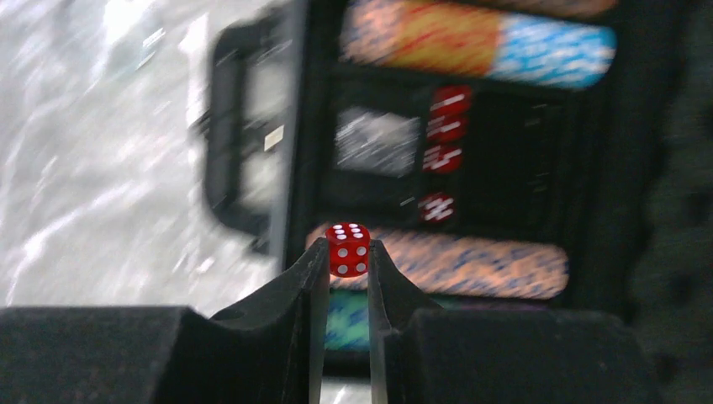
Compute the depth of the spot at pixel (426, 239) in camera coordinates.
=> Looks like 24.7 cm.
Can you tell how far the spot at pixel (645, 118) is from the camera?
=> I'd say 22.6 cm.
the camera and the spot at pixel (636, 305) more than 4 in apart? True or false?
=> True
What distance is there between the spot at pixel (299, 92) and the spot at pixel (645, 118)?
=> They're about 21.5 cm apart.
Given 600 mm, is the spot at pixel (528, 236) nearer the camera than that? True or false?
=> True
